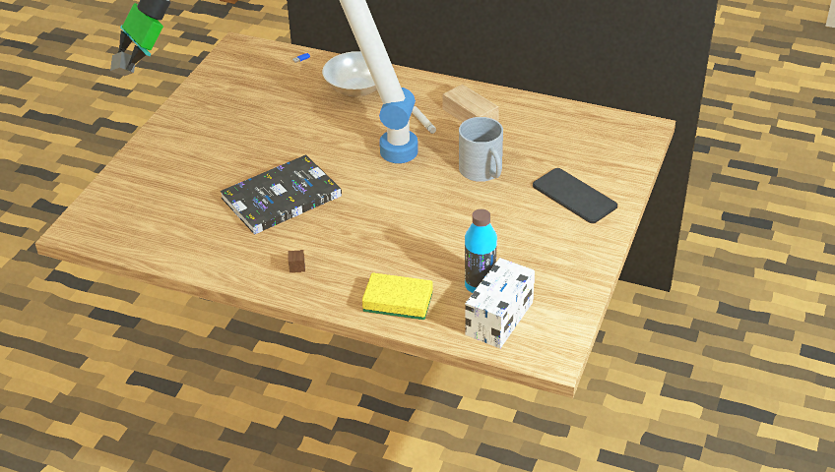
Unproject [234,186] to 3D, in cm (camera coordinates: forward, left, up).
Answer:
(227.8, 34.0, 9.3)

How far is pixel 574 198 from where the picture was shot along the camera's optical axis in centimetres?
224.6

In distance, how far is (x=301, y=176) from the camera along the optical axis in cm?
229.6

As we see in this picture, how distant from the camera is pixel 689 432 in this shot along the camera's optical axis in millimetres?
2792

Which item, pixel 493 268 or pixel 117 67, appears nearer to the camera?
pixel 493 268

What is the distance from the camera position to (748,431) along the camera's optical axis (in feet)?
9.157

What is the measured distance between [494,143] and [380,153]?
0.241m

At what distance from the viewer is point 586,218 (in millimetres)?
2205

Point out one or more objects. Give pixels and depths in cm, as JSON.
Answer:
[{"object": "box", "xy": [499, 303], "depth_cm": 195.1}, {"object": "bowl", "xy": [349, 75], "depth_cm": 256.3}]

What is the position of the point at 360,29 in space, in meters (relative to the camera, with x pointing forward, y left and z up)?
(2.176, 0.101, 0.367)

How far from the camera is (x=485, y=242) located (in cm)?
200.0

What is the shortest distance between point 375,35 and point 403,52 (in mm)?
770

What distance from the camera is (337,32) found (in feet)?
9.817

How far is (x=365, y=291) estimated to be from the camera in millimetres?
2044

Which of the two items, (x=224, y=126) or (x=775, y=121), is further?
(x=775, y=121)

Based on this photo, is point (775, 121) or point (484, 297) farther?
point (775, 121)

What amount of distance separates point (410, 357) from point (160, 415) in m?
0.610

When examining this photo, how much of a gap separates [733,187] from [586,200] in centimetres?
133.7
